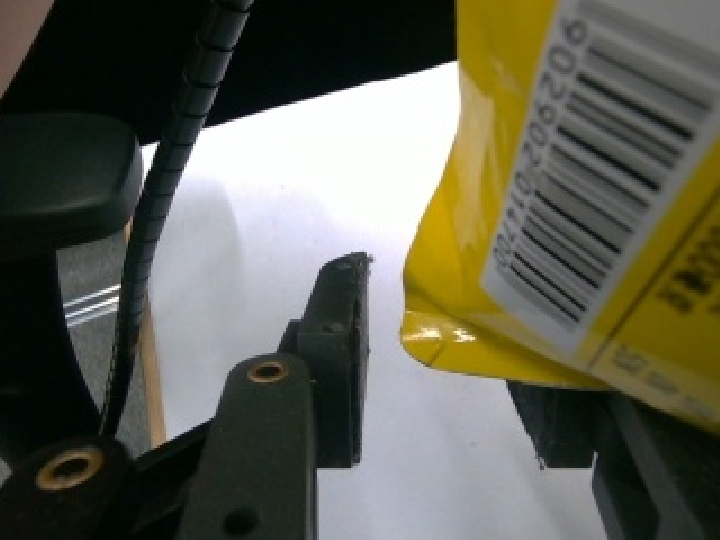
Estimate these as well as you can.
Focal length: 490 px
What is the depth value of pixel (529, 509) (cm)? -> 16.1 cm.
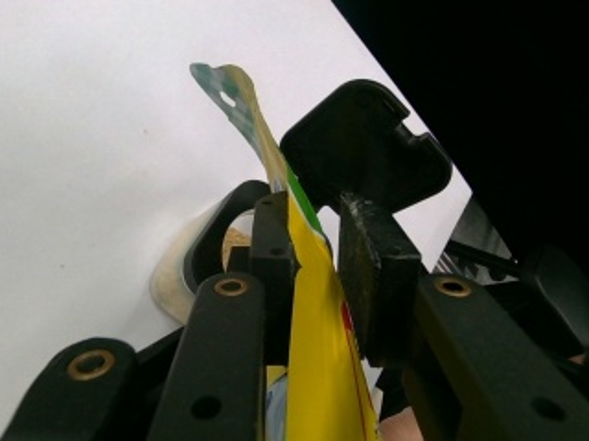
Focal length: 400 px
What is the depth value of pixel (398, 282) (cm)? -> 8.2 cm.
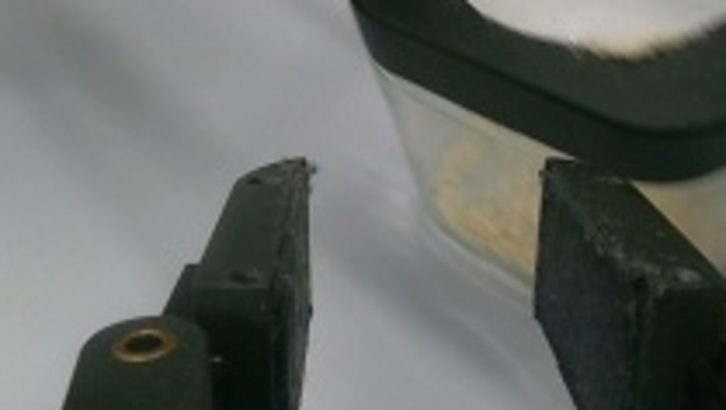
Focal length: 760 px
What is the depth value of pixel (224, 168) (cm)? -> 22.1 cm.
